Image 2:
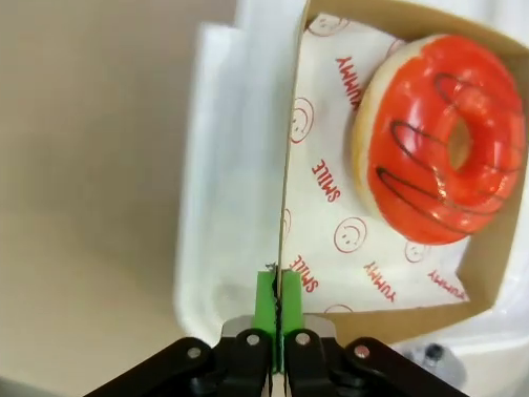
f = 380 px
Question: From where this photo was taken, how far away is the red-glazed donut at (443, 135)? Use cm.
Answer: It's roughly 15.3 centimeters from the lens.

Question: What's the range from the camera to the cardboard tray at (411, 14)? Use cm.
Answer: I'd estimate 15.4 centimeters.

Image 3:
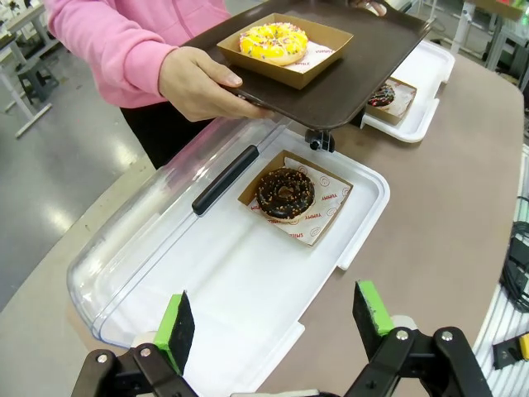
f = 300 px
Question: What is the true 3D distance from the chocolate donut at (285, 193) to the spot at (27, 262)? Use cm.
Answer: 197.2 centimeters or so.

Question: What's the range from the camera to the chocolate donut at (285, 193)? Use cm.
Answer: I'd estimate 47.9 centimeters.

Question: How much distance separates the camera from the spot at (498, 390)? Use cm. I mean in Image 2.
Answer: I'd say 31.8 centimeters.

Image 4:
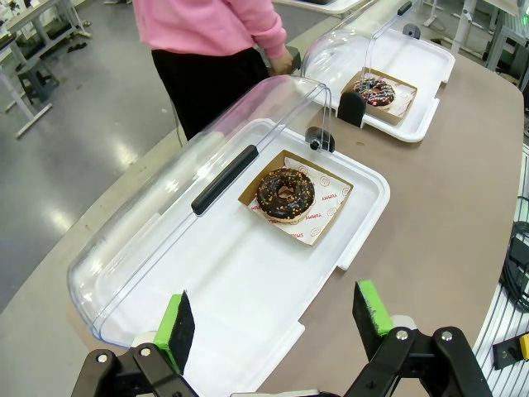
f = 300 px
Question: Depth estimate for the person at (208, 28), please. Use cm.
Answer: Looks like 56.7 centimeters.

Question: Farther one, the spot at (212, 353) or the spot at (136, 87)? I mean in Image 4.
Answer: The spot at (136, 87) is farther.

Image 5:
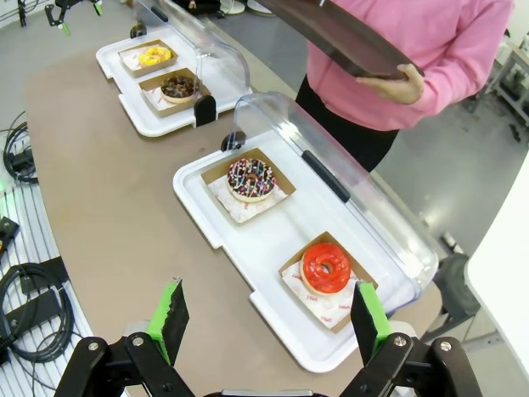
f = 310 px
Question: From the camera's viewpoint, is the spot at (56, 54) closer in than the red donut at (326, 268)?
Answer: no

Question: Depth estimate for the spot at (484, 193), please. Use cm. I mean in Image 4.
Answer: The spot at (484, 193) sits about 47.6 centimeters away.

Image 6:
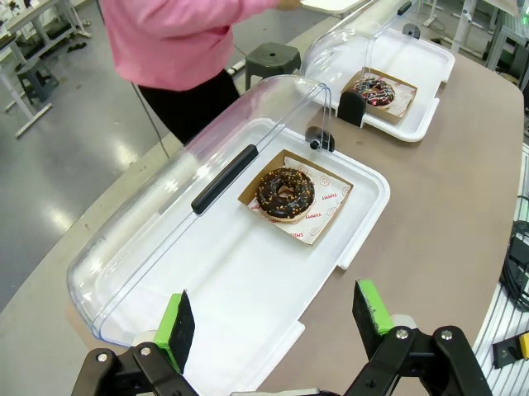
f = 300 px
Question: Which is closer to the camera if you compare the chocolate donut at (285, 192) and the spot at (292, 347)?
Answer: The spot at (292, 347) is the nearer one.

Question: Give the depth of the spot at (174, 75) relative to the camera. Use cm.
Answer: Looks like 61.5 centimeters.

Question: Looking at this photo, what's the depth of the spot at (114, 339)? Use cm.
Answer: That's 27.5 centimeters.

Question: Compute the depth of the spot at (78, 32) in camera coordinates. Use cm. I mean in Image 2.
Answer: Roughly 17.5 centimeters from the viewpoint.

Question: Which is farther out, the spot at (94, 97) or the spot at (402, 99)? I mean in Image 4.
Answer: The spot at (94, 97) is deeper.

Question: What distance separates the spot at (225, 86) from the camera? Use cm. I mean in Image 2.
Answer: Approximately 17.1 centimeters.

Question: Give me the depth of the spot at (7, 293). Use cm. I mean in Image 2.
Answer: Roughly 21.7 centimeters.

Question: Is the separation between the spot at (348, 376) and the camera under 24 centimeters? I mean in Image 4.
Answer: no

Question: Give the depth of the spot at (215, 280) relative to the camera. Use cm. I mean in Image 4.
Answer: I'd say 44.2 centimeters.

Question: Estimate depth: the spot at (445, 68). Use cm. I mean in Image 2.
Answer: Maybe 14.6 centimeters.

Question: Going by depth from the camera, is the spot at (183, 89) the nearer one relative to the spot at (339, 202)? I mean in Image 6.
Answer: no

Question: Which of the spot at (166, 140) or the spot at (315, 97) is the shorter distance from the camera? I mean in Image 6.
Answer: The spot at (315, 97), I think.

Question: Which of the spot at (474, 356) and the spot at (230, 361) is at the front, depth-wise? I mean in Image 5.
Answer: The spot at (230, 361) sits closer.

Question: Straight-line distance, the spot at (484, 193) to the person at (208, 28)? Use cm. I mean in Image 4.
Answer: Around 66.9 centimeters, point to point.

